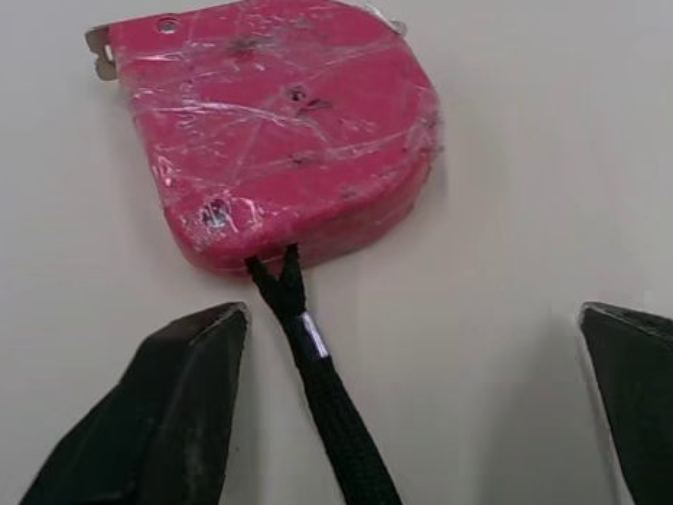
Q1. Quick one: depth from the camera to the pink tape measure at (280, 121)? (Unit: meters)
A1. 0.11 meters

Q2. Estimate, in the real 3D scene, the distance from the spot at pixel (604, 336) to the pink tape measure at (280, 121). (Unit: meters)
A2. 0.07 meters

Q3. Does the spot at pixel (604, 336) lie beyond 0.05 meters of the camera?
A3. Yes

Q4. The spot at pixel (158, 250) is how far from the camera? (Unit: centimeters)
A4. 11 centimeters

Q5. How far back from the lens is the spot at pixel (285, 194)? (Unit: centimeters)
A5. 10 centimeters

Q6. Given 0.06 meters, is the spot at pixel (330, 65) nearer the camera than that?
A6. No

